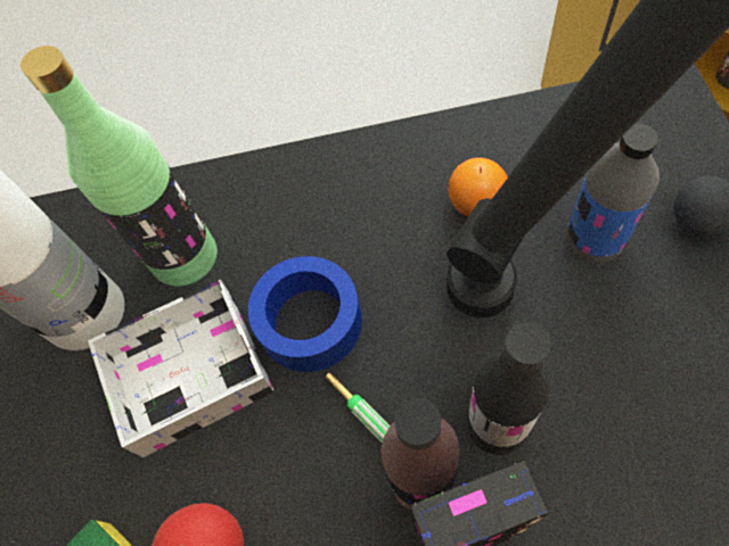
Input: Measure how far the box at (481, 510) and the tray at (178, 369) are from each other. Answer in cm. No need to be exact. Say it as you would aloud.
Output: thirty-eight centimetres
Input: Which has the larger depth value, the tray at (178, 369) or the box at (481, 510)?
Output: the tray
Input: What's the depth of the bottle at (419, 453) in this frame (cm)? No need to be exact. Say it as you would aloud.
Output: forty-four centimetres
Input: Measure the straight-line distance from pixel (319, 270) to the bottle at (419, 453). Answer in cm. No need to be exact. Say it as you would aloud.
Output: twenty-nine centimetres
Input: Okay, pixel (150, 411) versus pixel (15, 255): which one's closer to the camera?
Output: pixel (15, 255)
Input: Depth of pixel (319, 270) from the viewer (cm)? No need to be exact. Say it as you would aloud.
Output: sixty-eight centimetres
Input: I wonder if pixel (579, 536) is further away from the camera than pixel (219, 383). (Y/N)
Output: N
Input: Distance, pixel (15, 255) to pixel (150, 411) (cm)? No need to be exact. Say it as you would aloud.
Output: twenty-one centimetres
